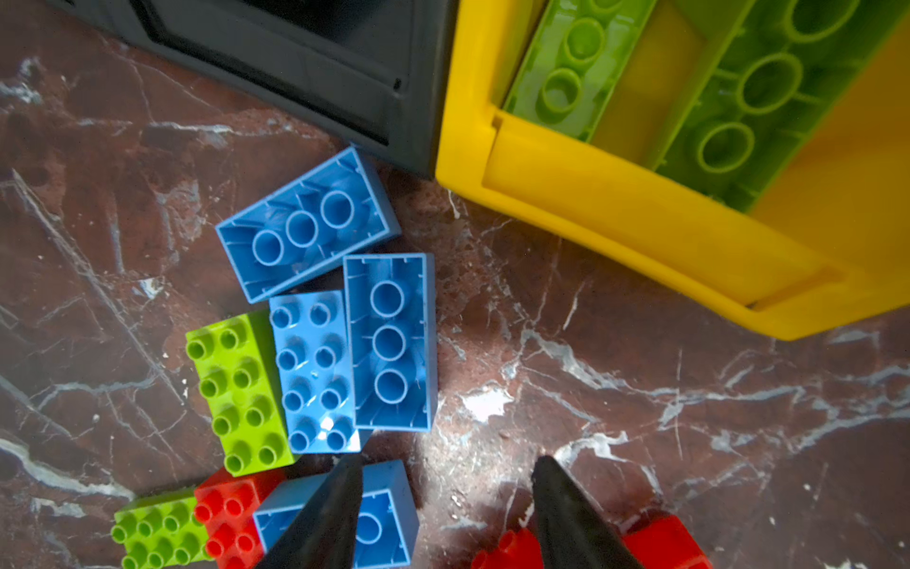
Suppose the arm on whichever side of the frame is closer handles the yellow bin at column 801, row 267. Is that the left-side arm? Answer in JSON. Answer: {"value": "no"}
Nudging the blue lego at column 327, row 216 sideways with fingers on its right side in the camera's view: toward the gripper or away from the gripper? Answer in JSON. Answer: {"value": "away from the gripper"}
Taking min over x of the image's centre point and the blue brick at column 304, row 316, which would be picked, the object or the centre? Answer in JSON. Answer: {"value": "the object"}
